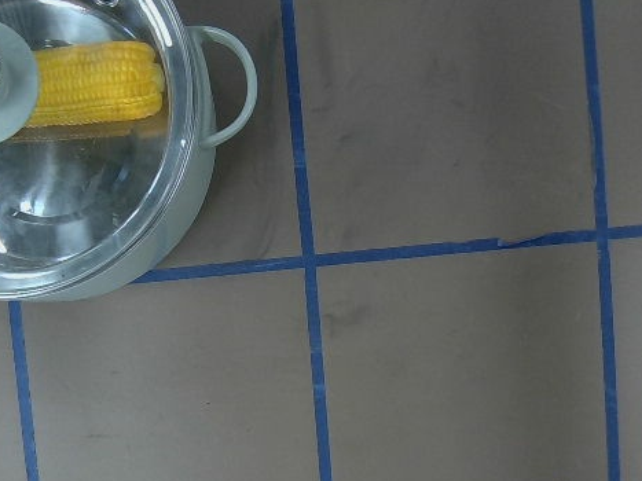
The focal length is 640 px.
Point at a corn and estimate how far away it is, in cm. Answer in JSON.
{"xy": [96, 83], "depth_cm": 40.7}
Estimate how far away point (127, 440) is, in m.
0.52
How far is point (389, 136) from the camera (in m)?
0.50
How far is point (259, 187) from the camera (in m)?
0.51
